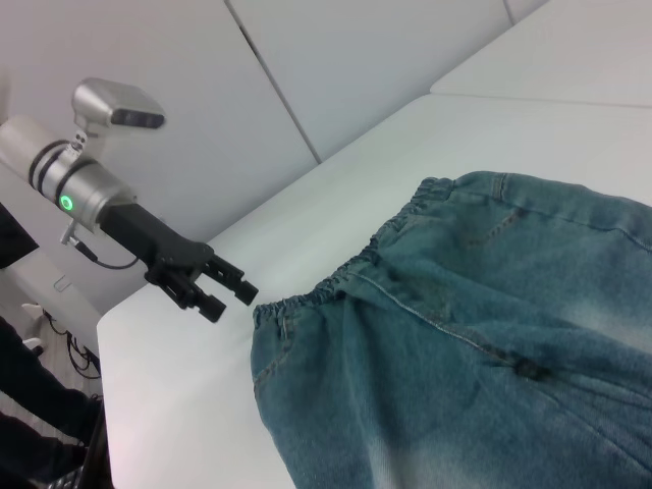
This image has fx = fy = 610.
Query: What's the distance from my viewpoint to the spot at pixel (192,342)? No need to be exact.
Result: roughly 0.69 metres
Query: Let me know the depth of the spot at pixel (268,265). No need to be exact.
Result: roughly 0.75 metres
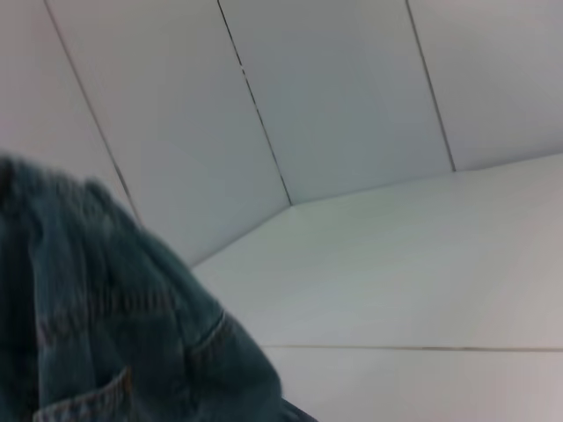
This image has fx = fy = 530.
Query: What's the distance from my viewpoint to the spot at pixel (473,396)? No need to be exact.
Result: roughly 0.37 metres
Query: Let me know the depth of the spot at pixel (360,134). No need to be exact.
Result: roughly 1.05 metres
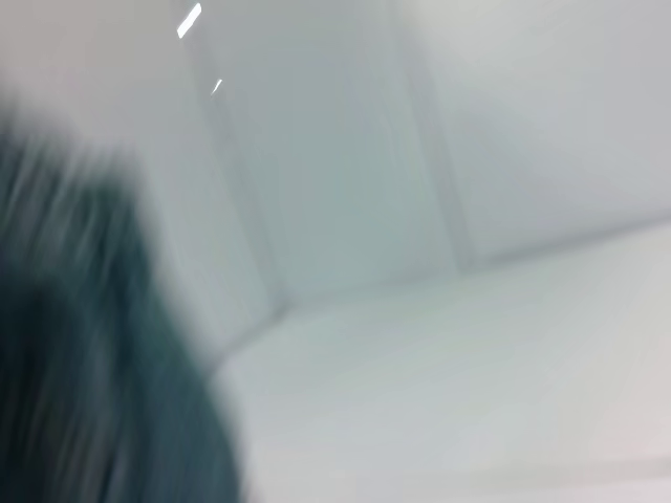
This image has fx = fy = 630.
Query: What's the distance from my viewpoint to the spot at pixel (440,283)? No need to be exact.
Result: roughly 1.05 metres
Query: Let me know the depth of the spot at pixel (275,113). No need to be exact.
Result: roughly 1.10 metres
